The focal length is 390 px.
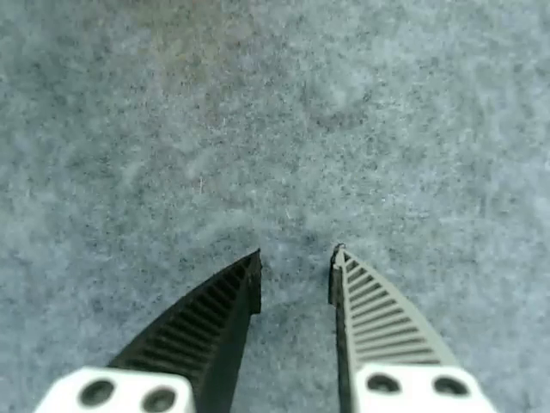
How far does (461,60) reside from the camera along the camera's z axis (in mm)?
132

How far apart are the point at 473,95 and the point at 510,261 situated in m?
0.06

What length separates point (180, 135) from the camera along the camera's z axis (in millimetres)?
144

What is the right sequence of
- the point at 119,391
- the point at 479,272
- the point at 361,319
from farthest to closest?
the point at 479,272 → the point at 361,319 → the point at 119,391

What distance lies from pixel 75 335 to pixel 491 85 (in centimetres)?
17.4

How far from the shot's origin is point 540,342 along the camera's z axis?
124 millimetres

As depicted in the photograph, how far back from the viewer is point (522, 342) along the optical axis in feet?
0.41

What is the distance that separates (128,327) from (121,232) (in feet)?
0.12

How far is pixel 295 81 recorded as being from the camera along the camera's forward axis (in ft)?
0.45

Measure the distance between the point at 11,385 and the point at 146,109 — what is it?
117 millimetres

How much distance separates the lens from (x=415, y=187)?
0.13m

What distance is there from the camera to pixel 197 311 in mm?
112

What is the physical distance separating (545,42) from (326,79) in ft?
0.24

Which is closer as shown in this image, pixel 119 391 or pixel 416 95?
pixel 119 391

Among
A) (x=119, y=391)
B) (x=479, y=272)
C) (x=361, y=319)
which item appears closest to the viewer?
(x=119, y=391)

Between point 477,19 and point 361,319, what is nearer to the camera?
point 361,319

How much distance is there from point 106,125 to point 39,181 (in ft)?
0.11

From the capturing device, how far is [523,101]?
0.423 feet

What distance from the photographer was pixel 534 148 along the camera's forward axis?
5.04 inches

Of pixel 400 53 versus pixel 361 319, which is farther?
pixel 400 53

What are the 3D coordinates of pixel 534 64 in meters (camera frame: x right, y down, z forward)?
(0.086, -0.047, 0.129)

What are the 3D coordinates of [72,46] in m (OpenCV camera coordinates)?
(-0.076, -0.060, 0.146)

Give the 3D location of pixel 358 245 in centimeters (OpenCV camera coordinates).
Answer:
(3.0, 1.5, 14.0)
